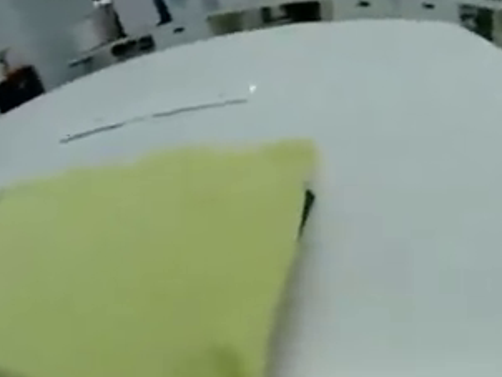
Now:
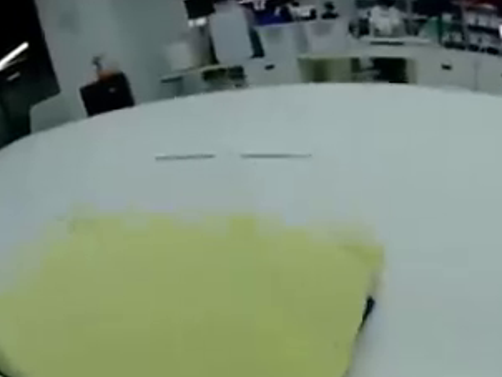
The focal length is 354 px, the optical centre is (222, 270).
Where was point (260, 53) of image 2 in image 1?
[167, 19]
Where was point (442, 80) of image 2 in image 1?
[361, 15]
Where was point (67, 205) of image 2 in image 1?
out of view
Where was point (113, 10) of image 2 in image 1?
[14, 3]
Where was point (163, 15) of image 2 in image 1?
[66, 0]
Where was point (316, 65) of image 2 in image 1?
[227, 21]
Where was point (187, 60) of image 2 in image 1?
[93, 39]
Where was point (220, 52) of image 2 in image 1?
[126, 24]
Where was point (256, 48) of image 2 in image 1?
[163, 14]
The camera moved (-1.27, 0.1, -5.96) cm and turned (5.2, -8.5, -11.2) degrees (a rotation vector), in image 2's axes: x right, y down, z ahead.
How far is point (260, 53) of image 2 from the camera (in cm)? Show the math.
Same point in image 1: (167, 19)
Lens distortion: too large to triangulate
Estimated depth ≈ 218.5 cm
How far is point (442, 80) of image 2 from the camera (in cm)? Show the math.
Same point in image 1: (361, 15)
Lens distortion: too large to triangulate
Estimated depth ≈ 158.1 cm
